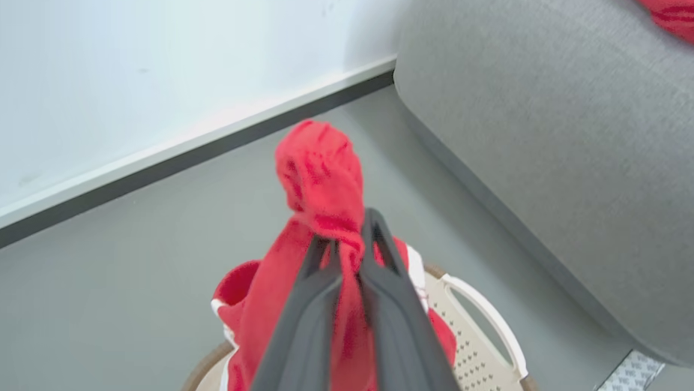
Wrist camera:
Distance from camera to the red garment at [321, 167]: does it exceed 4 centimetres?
yep
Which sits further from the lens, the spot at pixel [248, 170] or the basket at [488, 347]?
Out of the basket at [488, 347] and the spot at pixel [248, 170], the one further from the camera is the spot at pixel [248, 170].
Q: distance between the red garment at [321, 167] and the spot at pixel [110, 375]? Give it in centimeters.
distance from the red garment at [321, 167] to the spot at pixel [110, 375] is roughly 51.6 centimetres
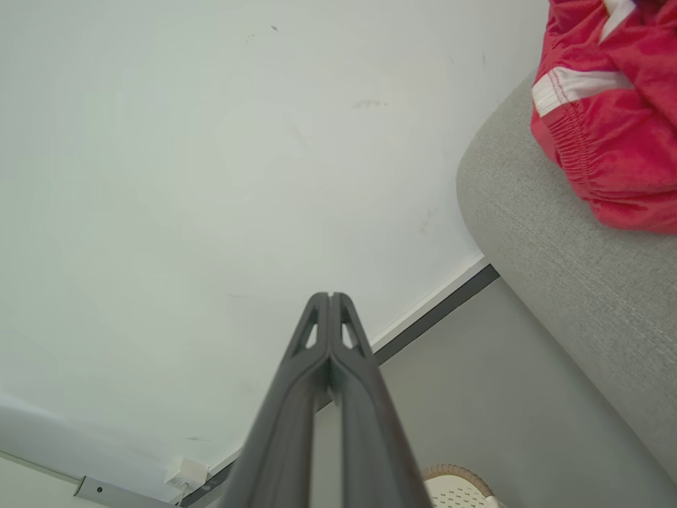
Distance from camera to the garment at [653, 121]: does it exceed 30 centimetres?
nope
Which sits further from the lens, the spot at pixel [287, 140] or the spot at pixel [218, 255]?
Out of the spot at pixel [218, 255] and the spot at pixel [287, 140], the one further from the camera is the spot at pixel [218, 255].
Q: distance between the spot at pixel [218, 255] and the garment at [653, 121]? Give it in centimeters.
distance from the spot at pixel [218, 255] to the garment at [653, 121] is roughly 61.4 centimetres
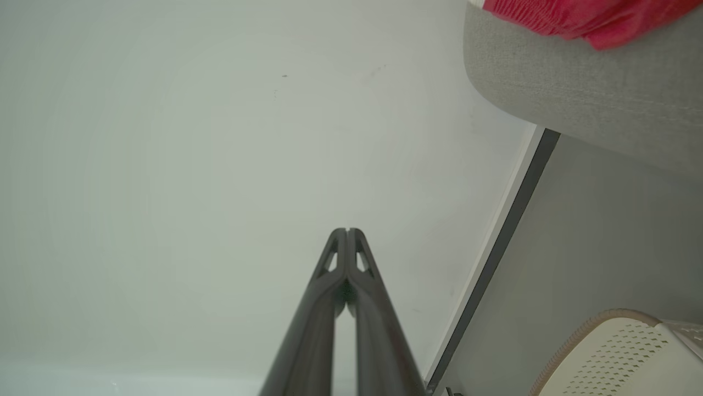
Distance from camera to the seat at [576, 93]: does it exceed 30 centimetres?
nope
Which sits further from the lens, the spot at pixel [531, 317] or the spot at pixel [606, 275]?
Out of the spot at pixel [606, 275] and the spot at pixel [531, 317], the one further from the camera is the spot at pixel [531, 317].
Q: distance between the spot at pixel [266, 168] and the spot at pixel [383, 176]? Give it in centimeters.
distance from the spot at pixel [266, 168] to the spot at pixel [383, 176] is roughly 25.9 centimetres
